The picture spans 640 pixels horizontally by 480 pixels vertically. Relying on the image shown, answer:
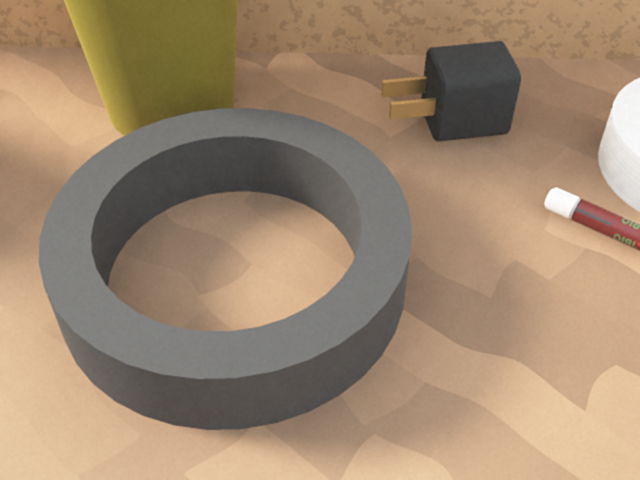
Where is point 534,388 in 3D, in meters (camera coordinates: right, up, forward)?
(0.058, -0.040, 0.224)

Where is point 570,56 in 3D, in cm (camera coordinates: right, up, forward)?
(10.0, 7.3, 32.8)

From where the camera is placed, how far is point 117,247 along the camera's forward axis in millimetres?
255

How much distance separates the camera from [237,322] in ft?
0.784

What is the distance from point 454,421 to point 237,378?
0.197 feet

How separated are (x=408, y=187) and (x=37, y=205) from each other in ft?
0.405

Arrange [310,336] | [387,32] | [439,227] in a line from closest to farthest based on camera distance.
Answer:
[310,336]
[439,227]
[387,32]

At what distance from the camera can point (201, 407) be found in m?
0.207

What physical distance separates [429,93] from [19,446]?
17.5cm

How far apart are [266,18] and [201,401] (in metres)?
0.171

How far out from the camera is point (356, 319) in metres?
0.210

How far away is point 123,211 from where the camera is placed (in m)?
0.253

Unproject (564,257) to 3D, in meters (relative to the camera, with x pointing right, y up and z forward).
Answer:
(0.076, -0.005, 0.256)

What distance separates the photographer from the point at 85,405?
0.220 metres

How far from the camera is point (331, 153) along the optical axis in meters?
0.253

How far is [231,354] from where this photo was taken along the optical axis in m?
0.202

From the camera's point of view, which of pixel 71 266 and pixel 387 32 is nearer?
pixel 71 266

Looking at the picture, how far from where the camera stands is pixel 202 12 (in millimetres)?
255

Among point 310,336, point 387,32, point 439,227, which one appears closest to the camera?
point 310,336

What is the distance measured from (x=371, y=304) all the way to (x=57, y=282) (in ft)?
0.273

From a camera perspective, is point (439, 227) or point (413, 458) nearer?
point (413, 458)

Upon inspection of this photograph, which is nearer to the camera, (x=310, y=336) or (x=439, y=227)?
(x=310, y=336)

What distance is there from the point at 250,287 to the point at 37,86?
0.133 meters
